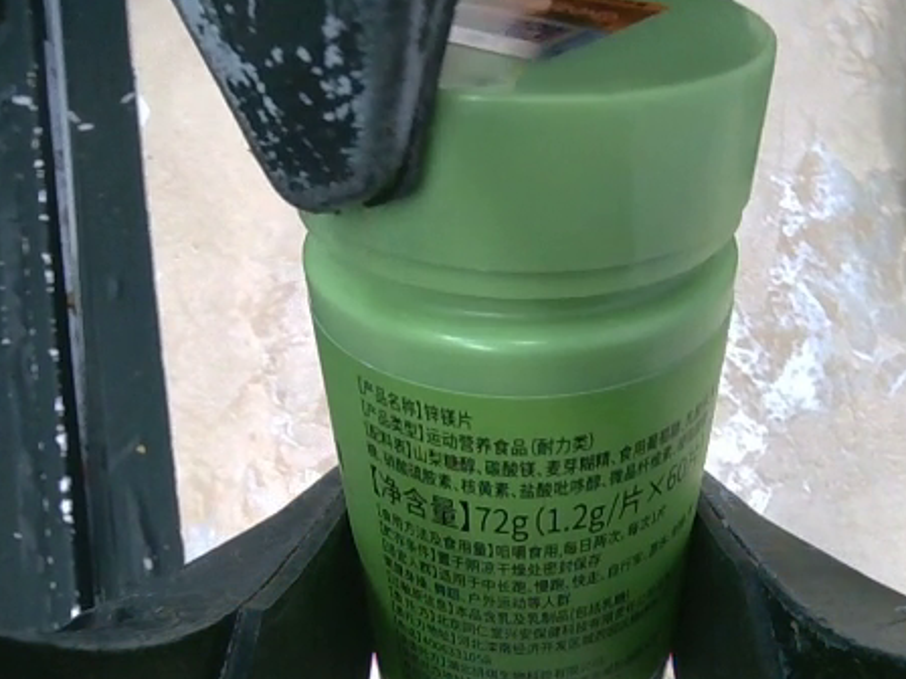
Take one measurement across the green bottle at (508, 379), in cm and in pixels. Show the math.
Real size ≈ 4.6 cm
Opposite edges: (318, 347), (713, 414)
Apparent size = √((713 - 318)² + (414 - 347)²) = 401 px
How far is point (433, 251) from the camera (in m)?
0.069
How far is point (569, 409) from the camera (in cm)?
7.8
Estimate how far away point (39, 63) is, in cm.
33.6
